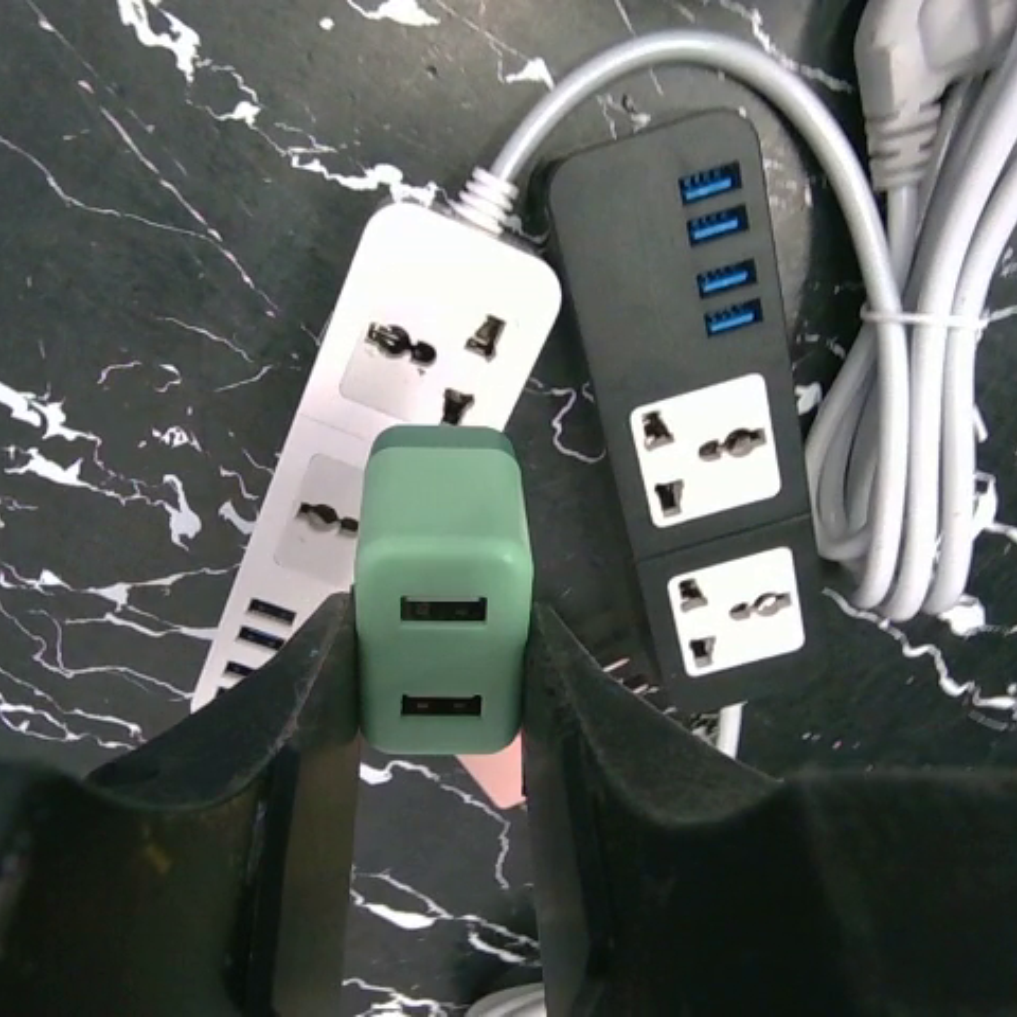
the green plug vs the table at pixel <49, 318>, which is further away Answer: the table
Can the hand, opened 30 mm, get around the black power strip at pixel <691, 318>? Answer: no
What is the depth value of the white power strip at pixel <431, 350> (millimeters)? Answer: 198 mm
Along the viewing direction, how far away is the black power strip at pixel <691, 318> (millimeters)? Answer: 195 mm
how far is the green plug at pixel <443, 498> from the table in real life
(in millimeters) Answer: 152 mm
